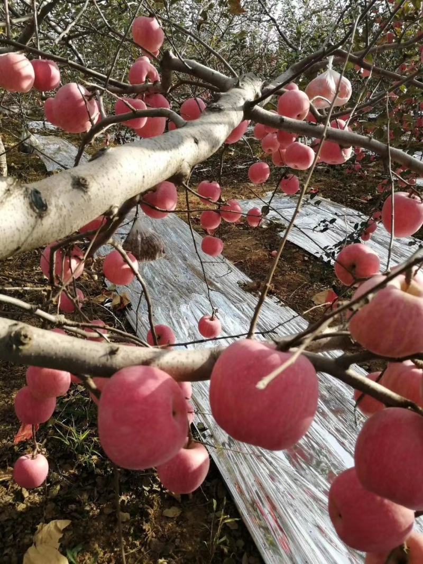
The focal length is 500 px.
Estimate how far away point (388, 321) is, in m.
0.482
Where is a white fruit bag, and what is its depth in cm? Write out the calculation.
Pixel: (329, 89)
Edges: (307, 95), (349, 81)
Apparent size = sqrt((349 - 307)^2 + (95 - 81)^2) = 44 px
Actual size: about 8.5 cm
Distance = focal length * actual size / apparent size = 500 * 8.5 / 44 = 96.6 cm
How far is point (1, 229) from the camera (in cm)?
45.1
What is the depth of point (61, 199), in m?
0.492
